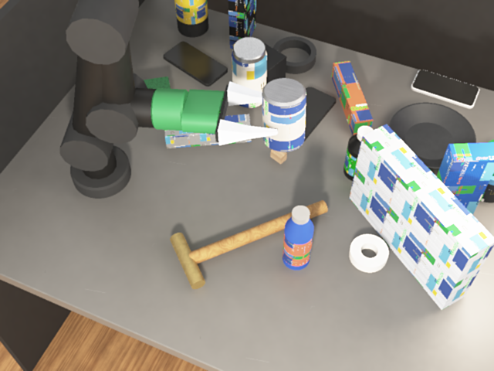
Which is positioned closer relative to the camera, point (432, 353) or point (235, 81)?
point (432, 353)

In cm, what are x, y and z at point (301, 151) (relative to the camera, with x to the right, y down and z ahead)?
(11.4, -7.0, 136.8)

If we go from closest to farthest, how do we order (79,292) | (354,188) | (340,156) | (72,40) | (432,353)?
(72,40), (432,353), (79,292), (354,188), (340,156)

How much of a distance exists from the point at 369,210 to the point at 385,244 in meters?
0.073

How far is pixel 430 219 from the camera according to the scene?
106.0 cm

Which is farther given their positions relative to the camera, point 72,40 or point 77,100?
point 77,100

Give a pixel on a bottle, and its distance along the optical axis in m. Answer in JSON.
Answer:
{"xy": [298, 239], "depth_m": 1.117}

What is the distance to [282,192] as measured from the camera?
1308 mm

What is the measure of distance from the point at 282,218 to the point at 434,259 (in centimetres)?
29.3

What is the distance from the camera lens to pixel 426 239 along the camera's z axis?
3.599ft

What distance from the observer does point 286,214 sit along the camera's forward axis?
4.097 ft

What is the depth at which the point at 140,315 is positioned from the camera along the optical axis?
1.153 metres

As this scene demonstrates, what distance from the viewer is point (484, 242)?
1.013 metres

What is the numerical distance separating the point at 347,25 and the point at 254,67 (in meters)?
0.666

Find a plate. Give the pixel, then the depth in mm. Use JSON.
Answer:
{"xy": [431, 131], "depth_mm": 1394}

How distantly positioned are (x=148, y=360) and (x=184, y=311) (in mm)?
686

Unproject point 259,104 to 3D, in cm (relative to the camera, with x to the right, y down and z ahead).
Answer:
(2.8, -17.7, 143.7)

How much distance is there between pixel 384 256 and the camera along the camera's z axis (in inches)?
47.16

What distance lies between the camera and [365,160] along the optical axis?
117.1cm
